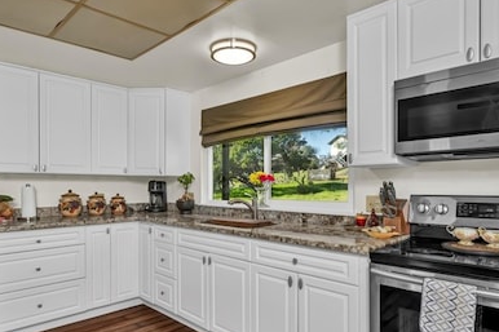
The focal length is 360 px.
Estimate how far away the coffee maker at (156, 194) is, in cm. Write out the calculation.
Opposite edges: (157, 180), (157, 212)
Real size ≈ 37.1 cm
Size in pixels = 212 - 180 = 32 px
Distance = focal length · real size / size in pixels = 360 · 37.1 / 32 = 417.4 cm
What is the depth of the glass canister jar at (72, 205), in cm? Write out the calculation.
Opposite edges: (70, 189), (70, 217)
Real size ≈ 27.8 cm
Size in pixels = 217 - 189 = 28 px
Distance = focal length · real size / size in pixels = 360 · 27.8 / 28 = 357.4 cm
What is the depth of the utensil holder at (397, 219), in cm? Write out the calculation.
Opposite edges: (400, 198), (400, 235)
Real size ≈ 22.4 cm
Size in pixels = 235 - 198 = 37 px
Distance = focal length · real size / size in pixels = 360 · 22.4 / 37 = 217.9 cm
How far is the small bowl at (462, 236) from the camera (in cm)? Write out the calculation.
Opposite edges: (447, 231), (479, 234)
Real size ≈ 16.0 cm
Size in pixels = √((479 - 447)² + (234 - 231)²) = 32 px
Distance = focal length · real size / size in pixels = 360 · 16.0 / 32 = 180.0 cm
